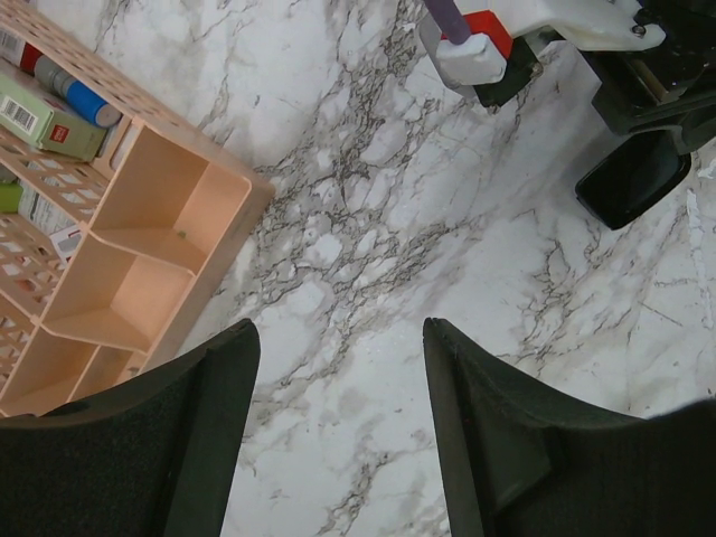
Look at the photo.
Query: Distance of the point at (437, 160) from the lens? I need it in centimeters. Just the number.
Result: 32.1
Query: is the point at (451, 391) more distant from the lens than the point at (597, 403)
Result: no
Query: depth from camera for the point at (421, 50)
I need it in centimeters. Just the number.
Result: 31.5
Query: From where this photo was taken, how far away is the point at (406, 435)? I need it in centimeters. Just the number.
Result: 35.0
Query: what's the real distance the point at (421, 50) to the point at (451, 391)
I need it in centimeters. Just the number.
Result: 28.2
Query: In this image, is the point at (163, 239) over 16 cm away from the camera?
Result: yes
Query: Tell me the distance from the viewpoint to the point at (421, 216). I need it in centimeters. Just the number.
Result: 32.8
